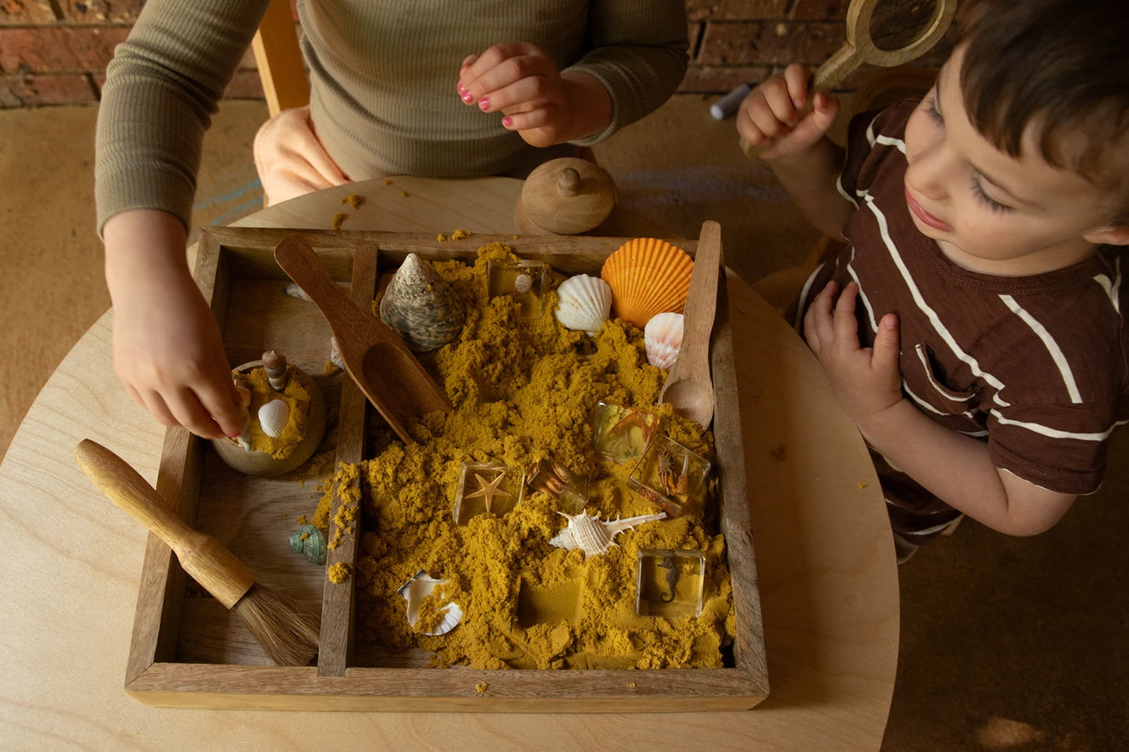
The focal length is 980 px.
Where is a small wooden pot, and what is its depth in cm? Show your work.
Pixel: (264, 458)
Opposite edges: (240, 471), (322, 395)
Span in pixels = √((322 - 240)² + (471 - 395)²) = 112 px
True span ≈ 7.7 cm
Distance = focal length · true span / span in pixels = 980 · 7.7 / 112 = 67.4 cm
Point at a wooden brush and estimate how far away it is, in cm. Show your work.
Pixel: (207, 561)
Opposite edges: (76, 446), (312, 658)
Span in pixels = √((312 - 76)² + (658 - 446)²) = 317 px
True span ≈ 19.8 cm
Distance = focal length · true span / span in pixels = 980 · 19.8 / 317 = 61.2 cm
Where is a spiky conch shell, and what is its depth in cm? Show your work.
Pixel: (595, 532)
Opposite edges: (548, 541), (665, 516)
Span in pixels = √((665 - 548)² + (541 - 516)²) = 120 px
True span ≈ 7.8 cm
Distance = focal length · true span / span in pixels = 980 · 7.8 / 120 = 63.7 cm
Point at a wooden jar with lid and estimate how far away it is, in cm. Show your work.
Pixel: (565, 197)
Opposite edges: (515, 214), (614, 183)
Span in pixels = √((614 - 515)² + (214 - 183)²) = 104 px
True span ≈ 7.9 cm
Distance = focal length · true span / span in pixels = 980 · 7.9 / 104 = 74.4 cm
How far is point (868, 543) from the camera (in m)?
0.70
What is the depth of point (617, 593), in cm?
63.3
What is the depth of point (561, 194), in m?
0.74
